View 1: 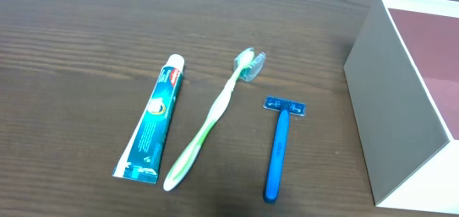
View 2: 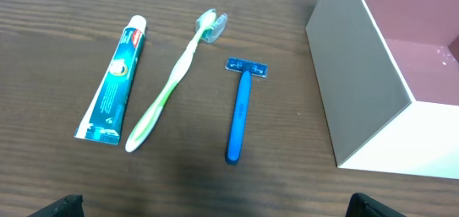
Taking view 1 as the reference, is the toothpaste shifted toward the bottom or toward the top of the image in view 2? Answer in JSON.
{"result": "toward the top"}
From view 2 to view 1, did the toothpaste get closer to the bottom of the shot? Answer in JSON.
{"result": "yes"}
